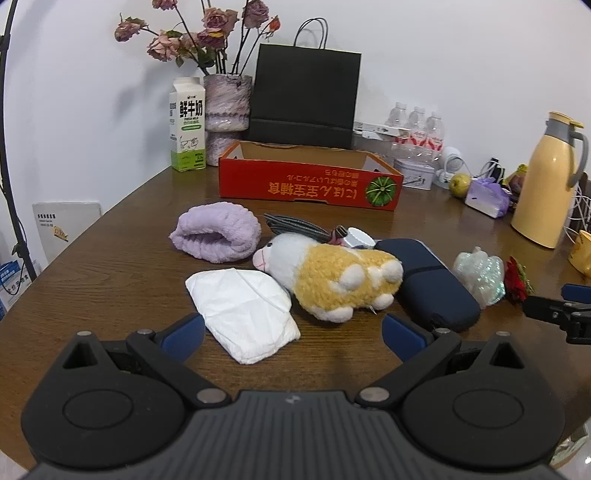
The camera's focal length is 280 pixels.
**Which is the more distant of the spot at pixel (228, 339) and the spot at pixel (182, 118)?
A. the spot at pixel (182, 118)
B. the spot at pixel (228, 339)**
A

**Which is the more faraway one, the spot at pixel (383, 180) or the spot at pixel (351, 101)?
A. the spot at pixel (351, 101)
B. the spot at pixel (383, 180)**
A

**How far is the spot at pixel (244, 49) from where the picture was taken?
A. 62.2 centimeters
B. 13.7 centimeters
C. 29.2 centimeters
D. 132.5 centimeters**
A

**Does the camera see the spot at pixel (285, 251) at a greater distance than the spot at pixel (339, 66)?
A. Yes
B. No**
B

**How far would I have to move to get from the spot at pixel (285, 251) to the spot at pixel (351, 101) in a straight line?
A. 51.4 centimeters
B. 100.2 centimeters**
A

